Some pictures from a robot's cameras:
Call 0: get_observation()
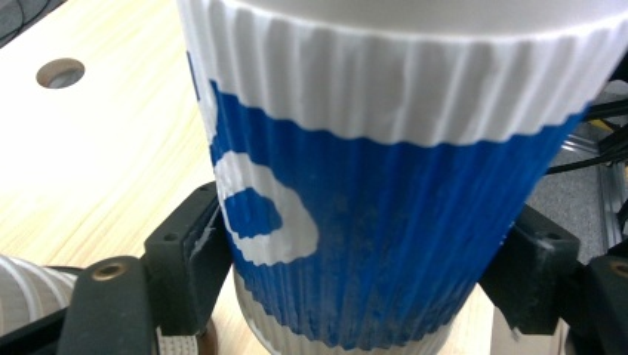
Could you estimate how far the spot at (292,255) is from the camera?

about 2.3 inches

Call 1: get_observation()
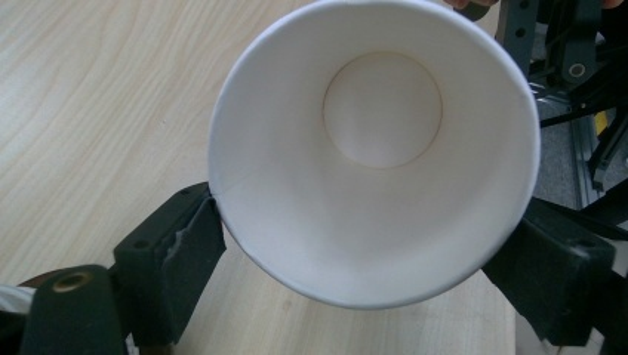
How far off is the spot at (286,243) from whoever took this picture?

about 3.5 inches

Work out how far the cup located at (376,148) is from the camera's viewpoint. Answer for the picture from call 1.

about 4.7 inches

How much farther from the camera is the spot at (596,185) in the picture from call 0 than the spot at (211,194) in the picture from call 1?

41.5 inches

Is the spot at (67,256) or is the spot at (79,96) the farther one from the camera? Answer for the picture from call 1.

the spot at (79,96)

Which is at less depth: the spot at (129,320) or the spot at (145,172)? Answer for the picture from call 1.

the spot at (129,320)

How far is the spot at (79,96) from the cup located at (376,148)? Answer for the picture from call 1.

about 9.5 inches

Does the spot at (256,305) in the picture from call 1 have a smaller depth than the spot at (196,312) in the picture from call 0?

no

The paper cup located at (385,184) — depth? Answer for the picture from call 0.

about 1.8 inches

